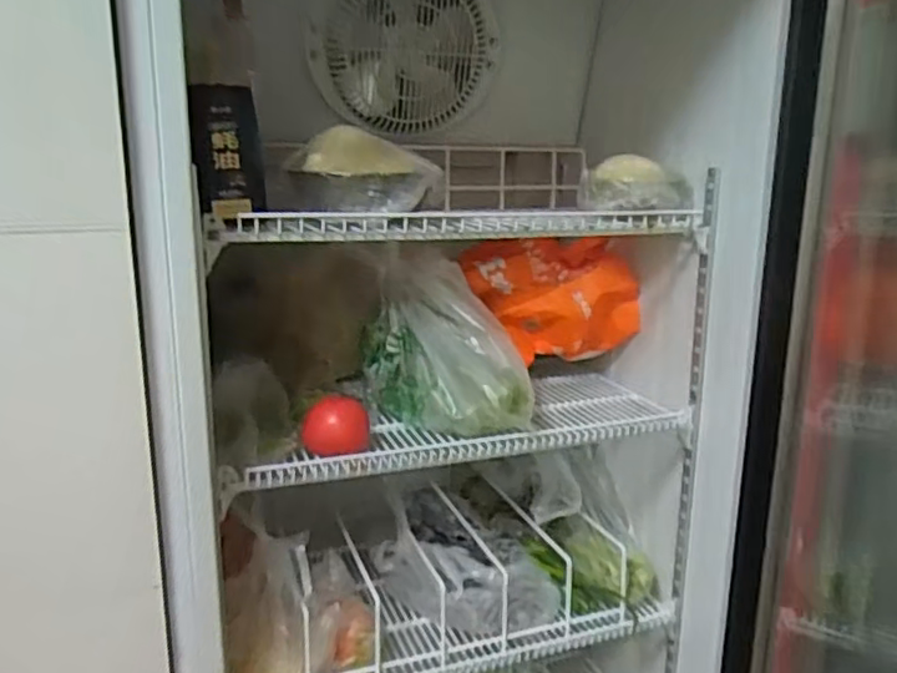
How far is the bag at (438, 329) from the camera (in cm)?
87.2
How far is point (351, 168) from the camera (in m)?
0.708
